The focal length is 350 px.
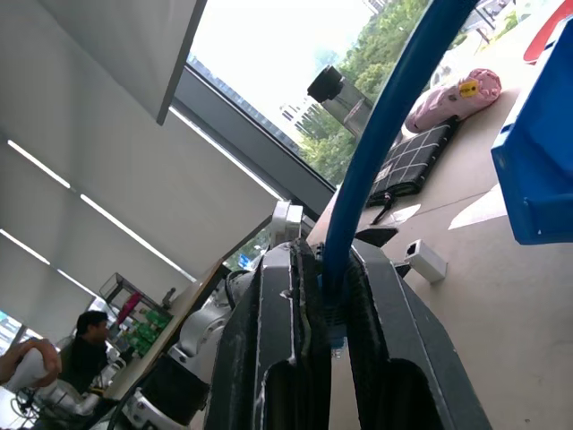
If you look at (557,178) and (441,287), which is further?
(441,287)

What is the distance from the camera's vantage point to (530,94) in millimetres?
226

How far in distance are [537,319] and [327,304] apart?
205 millimetres

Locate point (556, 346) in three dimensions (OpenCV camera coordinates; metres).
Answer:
(0.156, 0.075, 0.199)

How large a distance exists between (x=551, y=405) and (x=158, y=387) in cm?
30.0

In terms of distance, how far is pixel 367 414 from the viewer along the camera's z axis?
0.210ft

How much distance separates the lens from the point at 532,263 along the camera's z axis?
249mm

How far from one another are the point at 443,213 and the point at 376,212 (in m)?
0.171

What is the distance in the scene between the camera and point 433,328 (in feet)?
0.209

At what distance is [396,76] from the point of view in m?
0.062

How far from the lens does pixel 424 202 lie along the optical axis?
46.3cm

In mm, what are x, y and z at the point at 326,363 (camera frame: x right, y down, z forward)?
(8, 26, 62)

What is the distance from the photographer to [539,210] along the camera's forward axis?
8.44 inches

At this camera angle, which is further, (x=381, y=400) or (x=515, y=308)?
(x=515, y=308)

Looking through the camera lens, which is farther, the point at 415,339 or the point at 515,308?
the point at 515,308

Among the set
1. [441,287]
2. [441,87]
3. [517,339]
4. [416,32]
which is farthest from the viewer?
[441,87]

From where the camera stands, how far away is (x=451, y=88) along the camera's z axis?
0.501m

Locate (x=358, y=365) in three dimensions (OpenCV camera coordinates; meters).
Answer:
(0.015, 0.029, 0.067)

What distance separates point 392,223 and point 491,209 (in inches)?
6.66

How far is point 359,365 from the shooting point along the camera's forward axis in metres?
0.067

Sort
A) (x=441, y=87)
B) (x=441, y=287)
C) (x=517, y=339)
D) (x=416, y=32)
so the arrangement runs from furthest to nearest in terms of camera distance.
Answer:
(x=441, y=87)
(x=441, y=287)
(x=517, y=339)
(x=416, y=32)

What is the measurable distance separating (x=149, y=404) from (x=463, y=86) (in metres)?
0.538

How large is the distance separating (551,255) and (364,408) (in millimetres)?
244
